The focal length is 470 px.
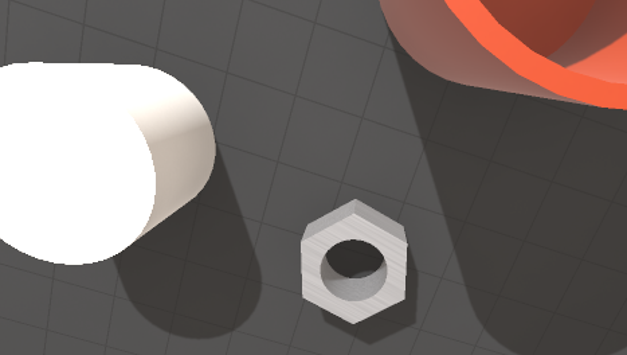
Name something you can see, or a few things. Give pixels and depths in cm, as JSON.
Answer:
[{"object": "nut", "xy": [345, 289], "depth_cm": 15.1}, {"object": "cylinder", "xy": [78, 155], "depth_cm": 11.4}]

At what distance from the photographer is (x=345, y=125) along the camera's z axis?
0.492 feet

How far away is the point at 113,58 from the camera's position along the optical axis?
0.154 meters

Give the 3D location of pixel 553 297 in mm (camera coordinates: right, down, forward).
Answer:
(84, 42, 154)

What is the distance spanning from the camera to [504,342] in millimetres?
160

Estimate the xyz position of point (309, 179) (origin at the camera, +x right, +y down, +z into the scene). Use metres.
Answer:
(-0.001, 0.001, 0.155)

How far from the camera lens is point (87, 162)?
114 millimetres

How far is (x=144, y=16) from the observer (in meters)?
0.150

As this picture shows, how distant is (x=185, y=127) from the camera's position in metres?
0.135

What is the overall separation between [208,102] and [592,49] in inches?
4.24

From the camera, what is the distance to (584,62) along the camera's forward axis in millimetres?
103

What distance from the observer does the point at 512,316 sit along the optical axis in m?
0.157
